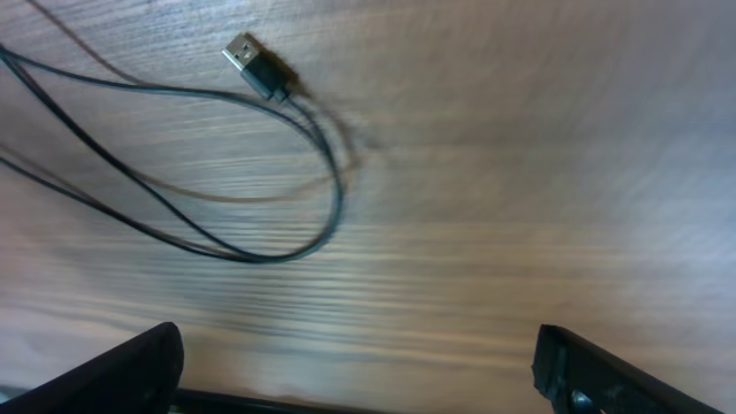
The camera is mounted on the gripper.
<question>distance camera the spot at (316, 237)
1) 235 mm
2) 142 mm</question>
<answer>1</answer>
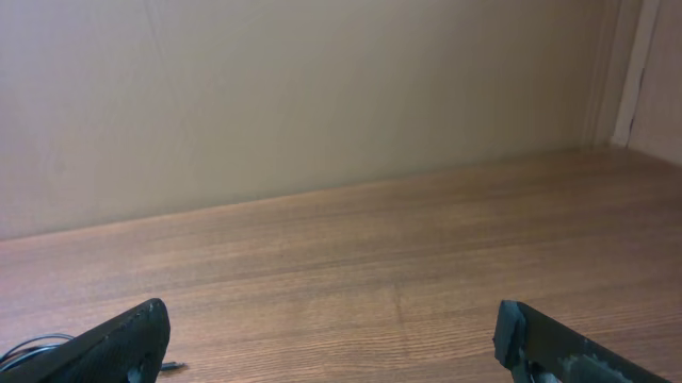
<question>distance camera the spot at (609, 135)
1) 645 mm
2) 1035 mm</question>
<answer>1</answer>
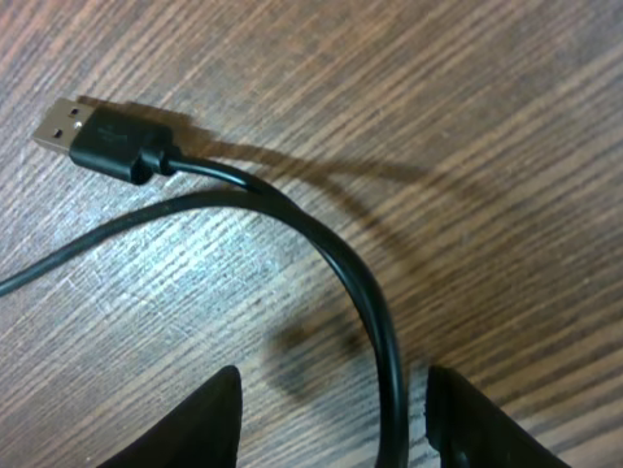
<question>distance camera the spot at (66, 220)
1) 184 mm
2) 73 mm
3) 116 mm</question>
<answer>3</answer>
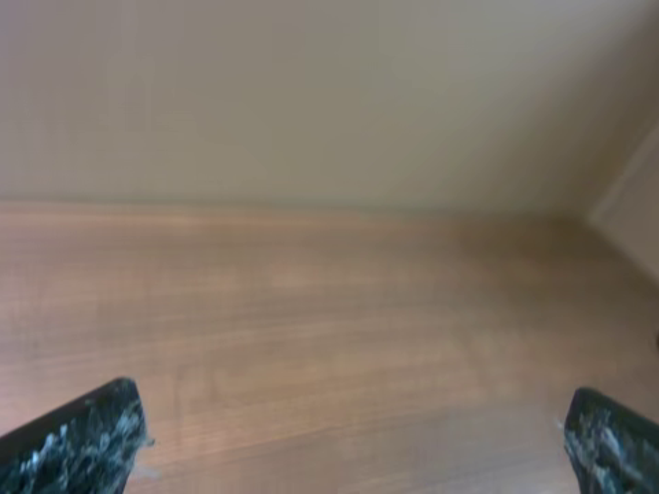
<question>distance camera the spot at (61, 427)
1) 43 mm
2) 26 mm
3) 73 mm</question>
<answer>3</answer>
